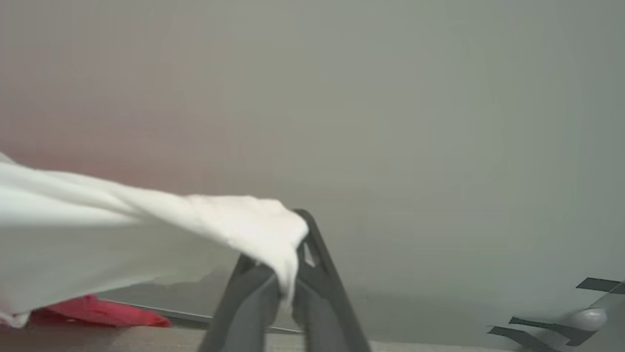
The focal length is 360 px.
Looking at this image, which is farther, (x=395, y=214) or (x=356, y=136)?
(x=395, y=214)

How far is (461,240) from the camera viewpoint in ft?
1.202

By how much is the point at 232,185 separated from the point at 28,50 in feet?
0.602

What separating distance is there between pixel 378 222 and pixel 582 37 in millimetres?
200

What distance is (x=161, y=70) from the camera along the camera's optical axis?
0.806ft

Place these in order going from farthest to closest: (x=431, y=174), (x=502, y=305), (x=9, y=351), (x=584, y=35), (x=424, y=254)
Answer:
(x=502, y=305) → (x=424, y=254) → (x=431, y=174) → (x=584, y=35) → (x=9, y=351)

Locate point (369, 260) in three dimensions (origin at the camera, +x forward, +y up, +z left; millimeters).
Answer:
(391, -90, -60)

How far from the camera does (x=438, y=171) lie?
1.007ft

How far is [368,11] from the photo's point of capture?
222mm

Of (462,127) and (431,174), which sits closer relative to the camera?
(462,127)

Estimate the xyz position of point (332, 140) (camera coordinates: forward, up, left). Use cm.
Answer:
(28.6, 2.7, -1.5)

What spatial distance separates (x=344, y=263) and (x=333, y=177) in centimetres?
12.5

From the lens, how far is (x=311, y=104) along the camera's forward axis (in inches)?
10.44

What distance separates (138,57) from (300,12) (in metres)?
0.115

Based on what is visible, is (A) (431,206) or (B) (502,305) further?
(B) (502,305)

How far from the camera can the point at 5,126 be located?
0.277 metres

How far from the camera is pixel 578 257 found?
1.258 feet

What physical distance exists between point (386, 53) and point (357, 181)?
4.45 inches

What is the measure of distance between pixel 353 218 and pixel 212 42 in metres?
0.201

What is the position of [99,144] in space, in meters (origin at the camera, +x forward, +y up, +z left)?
(0.289, 0.027, 0.181)

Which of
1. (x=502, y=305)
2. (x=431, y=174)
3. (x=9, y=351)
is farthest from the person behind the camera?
(x=502, y=305)

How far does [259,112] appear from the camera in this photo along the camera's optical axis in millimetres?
269

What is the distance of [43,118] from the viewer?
27.2cm
